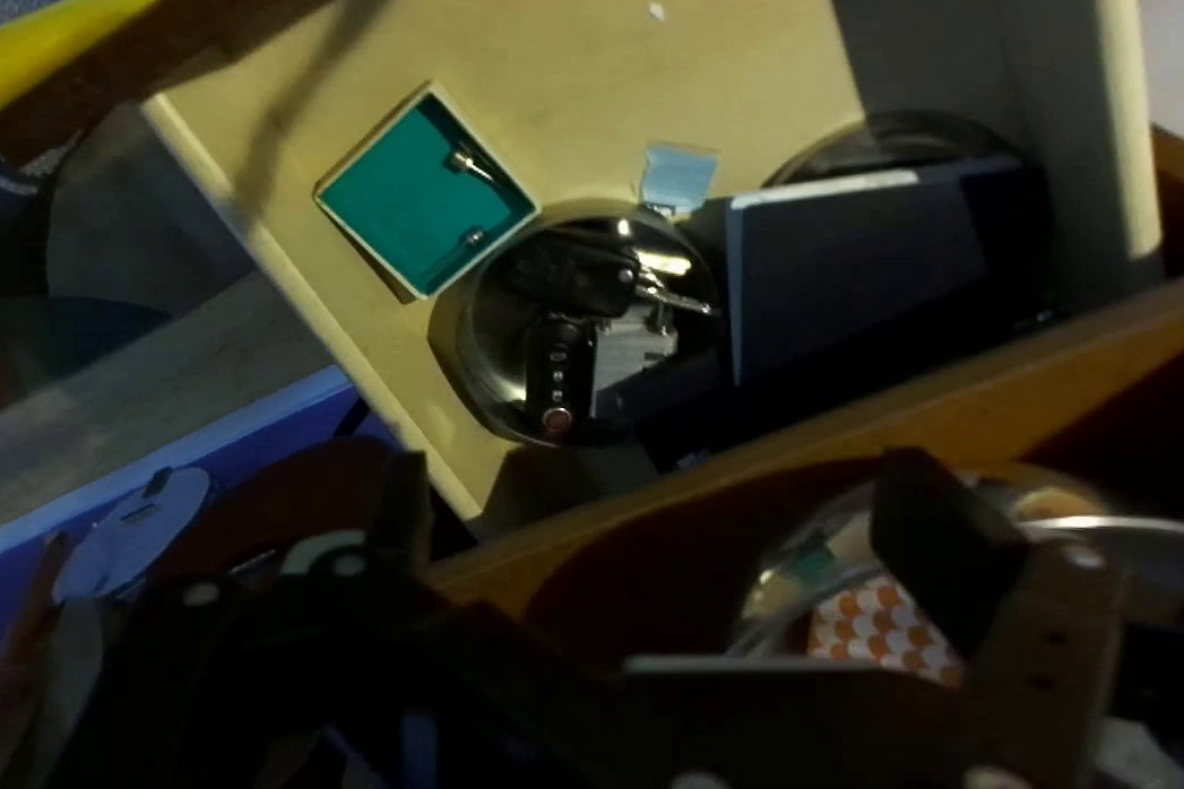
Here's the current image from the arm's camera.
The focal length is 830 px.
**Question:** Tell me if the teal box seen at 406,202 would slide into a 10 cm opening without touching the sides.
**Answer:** Yes

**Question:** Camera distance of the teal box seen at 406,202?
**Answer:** The camera is 37.7 cm from the teal box seen at 406,202.

